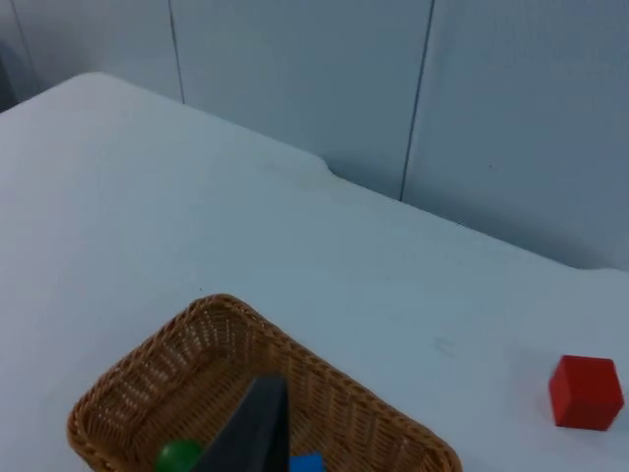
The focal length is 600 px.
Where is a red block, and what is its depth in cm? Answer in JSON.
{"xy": [586, 393], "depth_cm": 54.7}
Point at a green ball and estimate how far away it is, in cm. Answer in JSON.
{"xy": [178, 456], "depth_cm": 48.5}
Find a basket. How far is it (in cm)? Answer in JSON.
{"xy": [178, 387], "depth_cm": 57.2}
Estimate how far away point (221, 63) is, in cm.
89.6
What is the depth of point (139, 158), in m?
0.876
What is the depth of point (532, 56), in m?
0.645
